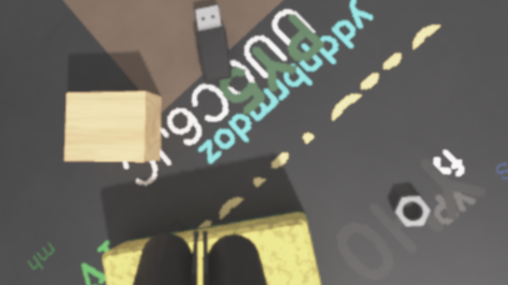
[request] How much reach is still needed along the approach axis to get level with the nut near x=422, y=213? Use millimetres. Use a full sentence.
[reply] Looking down the gripper's axis, the fingertips are behind the nut near x=422, y=213 by 104 millimetres.
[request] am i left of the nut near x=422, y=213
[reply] Yes.
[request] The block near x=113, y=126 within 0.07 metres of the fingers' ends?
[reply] No.
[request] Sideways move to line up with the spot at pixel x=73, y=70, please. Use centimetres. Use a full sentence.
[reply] The left/right displacement of the spot at pixel x=73, y=70 relative to the tool tip is 7.2 centimetres to the left.
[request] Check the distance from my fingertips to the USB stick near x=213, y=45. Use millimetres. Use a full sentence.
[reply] The USB stick near x=213, y=45 lies roughly 146 millimetres from the fingertips.
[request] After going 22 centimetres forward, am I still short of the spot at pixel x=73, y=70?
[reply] No.
